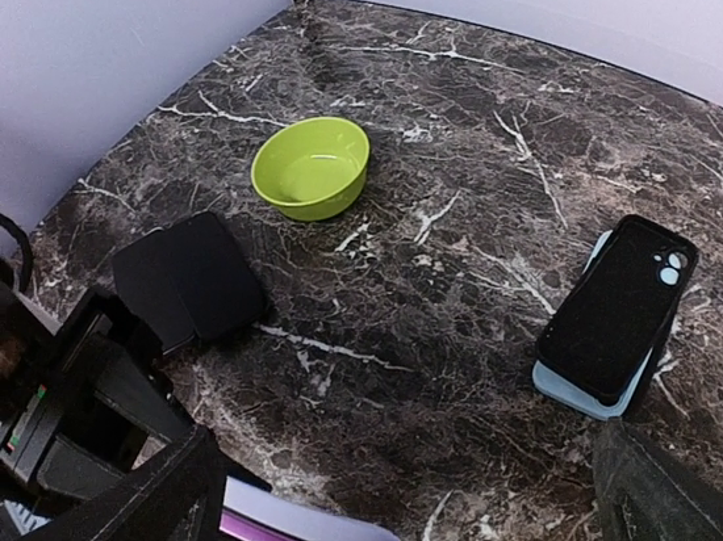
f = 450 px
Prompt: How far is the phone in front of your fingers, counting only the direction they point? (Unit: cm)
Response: 18.7 cm

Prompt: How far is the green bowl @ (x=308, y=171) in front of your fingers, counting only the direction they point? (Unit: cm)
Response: 36.5 cm

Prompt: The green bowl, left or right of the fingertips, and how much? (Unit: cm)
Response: left 10.3 cm

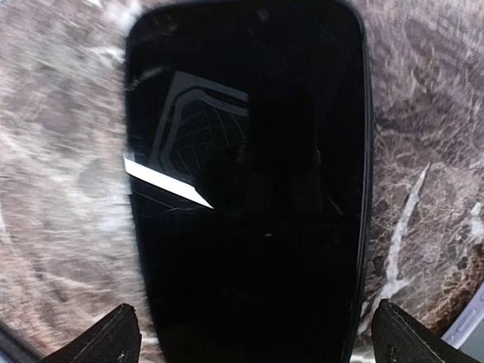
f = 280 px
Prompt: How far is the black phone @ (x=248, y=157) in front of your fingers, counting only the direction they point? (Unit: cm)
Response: 2.0 cm

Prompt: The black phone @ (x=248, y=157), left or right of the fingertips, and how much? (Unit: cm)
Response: left 0.3 cm

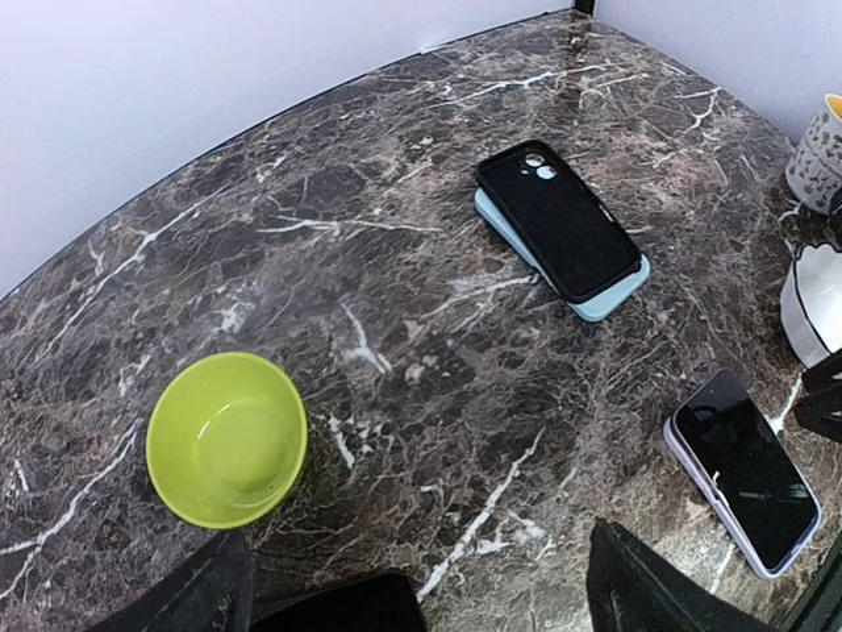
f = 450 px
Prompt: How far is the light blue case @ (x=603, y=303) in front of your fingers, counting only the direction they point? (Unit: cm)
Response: 23.4 cm

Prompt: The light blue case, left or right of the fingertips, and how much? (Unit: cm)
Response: right 14.1 cm

